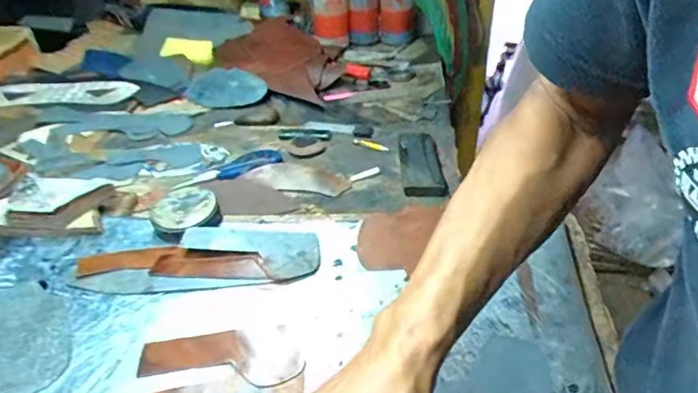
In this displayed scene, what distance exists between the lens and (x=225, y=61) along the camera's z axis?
3.759 feet

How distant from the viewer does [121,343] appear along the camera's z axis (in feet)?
1.59

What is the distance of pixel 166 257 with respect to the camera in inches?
22.41

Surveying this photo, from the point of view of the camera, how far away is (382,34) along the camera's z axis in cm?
115.1

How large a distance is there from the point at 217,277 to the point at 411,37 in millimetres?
815

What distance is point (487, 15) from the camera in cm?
130.8

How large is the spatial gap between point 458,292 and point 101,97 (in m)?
0.82

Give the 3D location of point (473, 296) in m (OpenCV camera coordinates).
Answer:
(0.082, 0.066, 0.344)

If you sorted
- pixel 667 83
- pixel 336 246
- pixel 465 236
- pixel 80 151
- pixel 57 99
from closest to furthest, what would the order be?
1. pixel 667 83
2. pixel 465 236
3. pixel 336 246
4. pixel 80 151
5. pixel 57 99

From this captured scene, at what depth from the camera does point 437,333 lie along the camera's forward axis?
1.059 ft

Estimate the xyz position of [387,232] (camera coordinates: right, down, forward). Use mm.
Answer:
(42, 40, 570)

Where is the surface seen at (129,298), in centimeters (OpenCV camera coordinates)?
(-22.1, 10.3, 52.5)

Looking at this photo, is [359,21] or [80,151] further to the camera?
[359,21]

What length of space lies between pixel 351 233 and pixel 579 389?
270mm

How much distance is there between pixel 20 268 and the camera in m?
0.58

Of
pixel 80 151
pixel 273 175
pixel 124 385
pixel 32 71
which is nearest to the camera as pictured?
pixel 124 385

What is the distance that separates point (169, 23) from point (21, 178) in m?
0.58

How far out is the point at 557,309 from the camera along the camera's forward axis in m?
0.47

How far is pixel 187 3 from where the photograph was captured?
3.975 feet

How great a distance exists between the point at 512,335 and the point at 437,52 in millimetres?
790

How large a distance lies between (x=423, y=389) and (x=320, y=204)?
387 millimetres

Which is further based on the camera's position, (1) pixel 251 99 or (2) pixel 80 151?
(1) pixel 251 99

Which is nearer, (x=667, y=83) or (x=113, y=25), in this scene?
(x=667, y=83)
